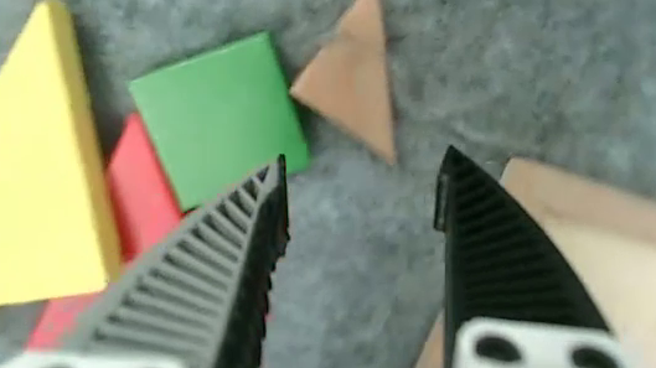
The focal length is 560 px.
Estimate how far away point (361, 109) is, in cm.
14.9
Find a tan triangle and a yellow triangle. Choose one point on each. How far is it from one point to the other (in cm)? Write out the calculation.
Tan triangle: at (352, 79), depth: about 14.8 cm
Yellow triangle: at (24, 179), depth: about 13.3 cm
Offset across the image: about 8.1 cm
Depth offset = 14.8 - 13.3 = 1.5 cm
Straight-line distance = sqrt(offset across the image^2 + depth offset^2) = sqrt(8.1^2 + 1.5^2) = 8.2 cm
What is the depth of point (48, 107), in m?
0.130
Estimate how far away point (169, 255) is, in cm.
9.7
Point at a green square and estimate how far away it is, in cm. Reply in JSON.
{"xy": [220, 117], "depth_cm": 14.0}
